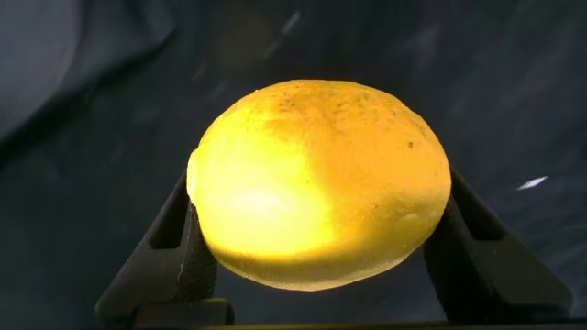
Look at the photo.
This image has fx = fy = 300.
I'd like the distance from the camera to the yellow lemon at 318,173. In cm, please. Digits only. 6.6
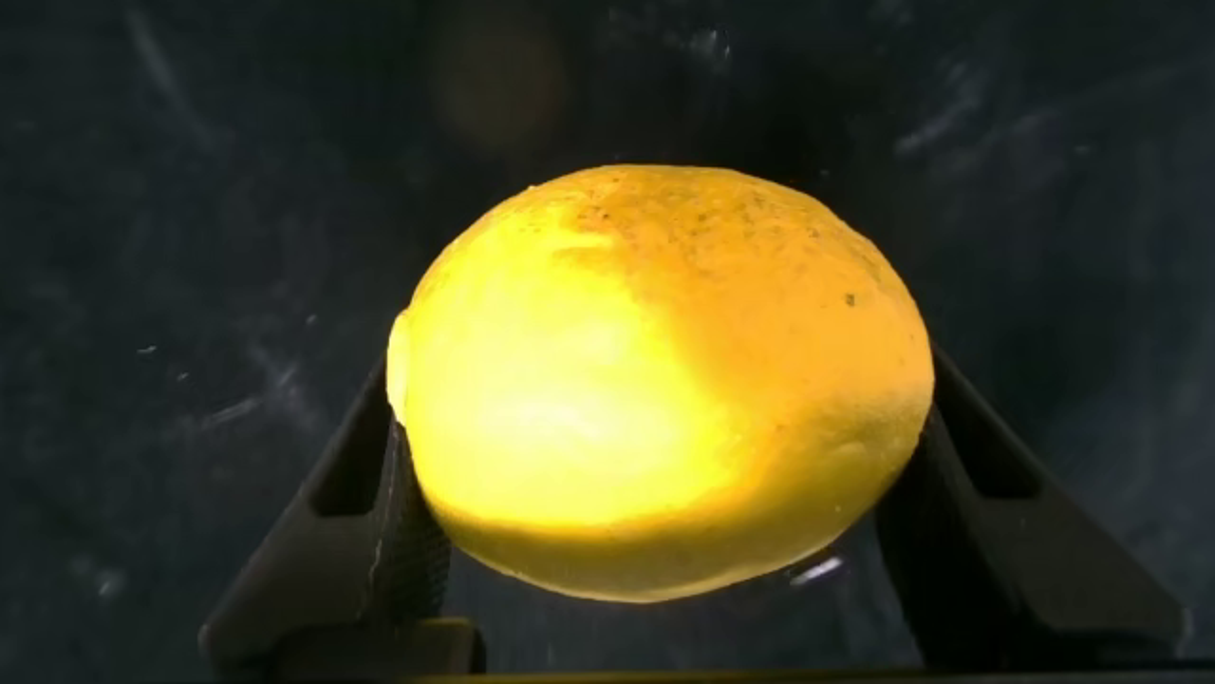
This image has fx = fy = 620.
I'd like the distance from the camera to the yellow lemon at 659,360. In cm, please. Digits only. 6.5
